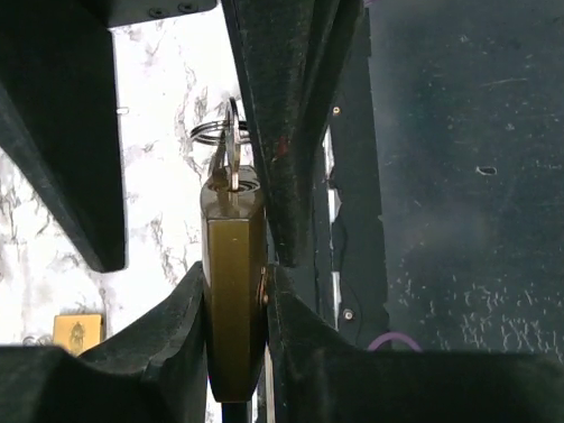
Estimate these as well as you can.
Prompt: Tell me which of the spot at pixel [264, 167] and the spot at pixel [530, 214] sits nearer to the lens.
Response: The spot at pixel [264, 167], it seems.

Prompt: Estimate the camera's range to the spot at pixel [197, 36]. (Unit: centimeters)
Response: 53.6cm.

Prompt: Guess how far the spot at pixel [428, 101] is from the lens. (Unit: centimeters)
Response: Around 55.4cm.

Prompt: How much distance separates the camera from the spot at pixel [317, 256] in centimeters?
Response: Its depth is about 51.0cm.

Prompt: How far does the spot at pixel [366, 117] lie from the point of view of this shot in centimeters?
Response: Its depth is about 54.1cm.

Prompt: Depth estimate for the spot at pixel [430, 136], please. (Unit: centimeters)
Response: 54.7cm, roughly.

